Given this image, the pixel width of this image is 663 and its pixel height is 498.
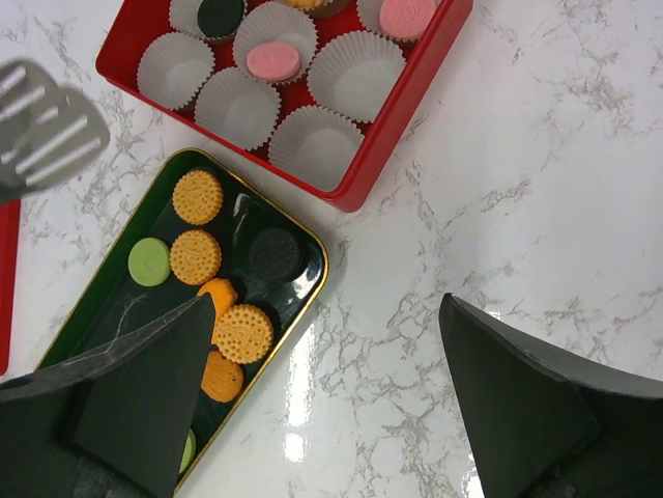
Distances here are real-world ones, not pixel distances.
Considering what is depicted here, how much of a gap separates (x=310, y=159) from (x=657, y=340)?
0.910ft

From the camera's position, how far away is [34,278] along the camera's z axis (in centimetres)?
41.9

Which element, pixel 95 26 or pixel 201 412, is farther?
pixel 95 26

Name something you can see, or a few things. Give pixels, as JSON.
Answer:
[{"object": "slotted blade", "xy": [41, 130]}]

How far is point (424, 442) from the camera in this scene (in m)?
0.30

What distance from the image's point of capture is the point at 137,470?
0.302ft

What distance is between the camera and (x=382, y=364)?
31.4cm

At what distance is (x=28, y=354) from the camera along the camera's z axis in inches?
16.33

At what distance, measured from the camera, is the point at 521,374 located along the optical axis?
0.09 meters

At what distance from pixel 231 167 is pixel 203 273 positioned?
97 millimetres

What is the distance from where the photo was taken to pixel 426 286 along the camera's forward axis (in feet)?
1.01

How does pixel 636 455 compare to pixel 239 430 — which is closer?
pixel 636 455

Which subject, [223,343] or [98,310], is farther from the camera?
[98,310]

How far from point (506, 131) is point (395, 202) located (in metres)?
0.10

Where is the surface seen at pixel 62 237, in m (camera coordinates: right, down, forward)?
(-0.275, -0.013, 0.413)

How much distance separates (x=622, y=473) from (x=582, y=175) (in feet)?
0.91

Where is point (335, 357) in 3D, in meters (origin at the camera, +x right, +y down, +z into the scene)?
(0.004, 0.086, 0.325)

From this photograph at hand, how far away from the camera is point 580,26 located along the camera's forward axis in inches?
11.51
